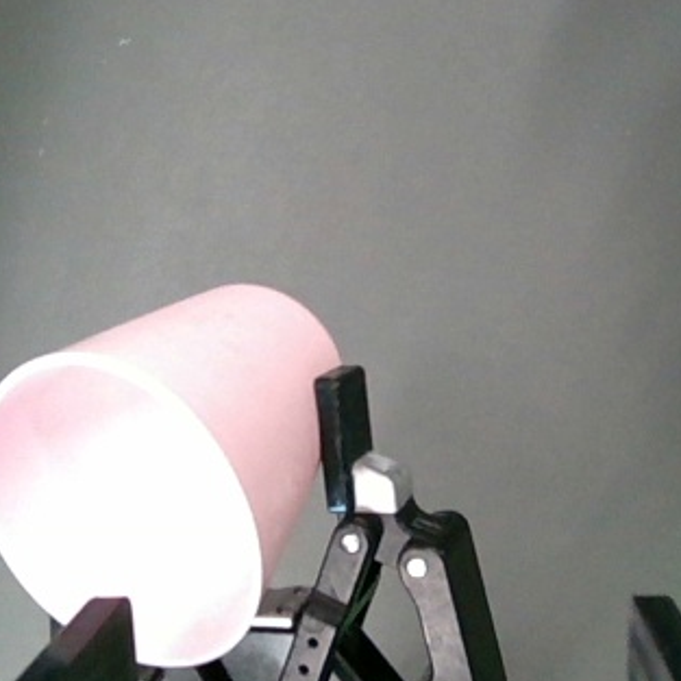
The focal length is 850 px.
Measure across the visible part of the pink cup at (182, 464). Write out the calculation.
Real size ~ 7.4 cm
Endpoints: (4, 381), (296, 517)
Size in pixels = sqrt((296 - 4)**2 + (517 - 381)**2) = 322 px
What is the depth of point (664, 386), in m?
0.621
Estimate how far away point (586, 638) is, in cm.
73.1
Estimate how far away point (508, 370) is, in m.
0.624
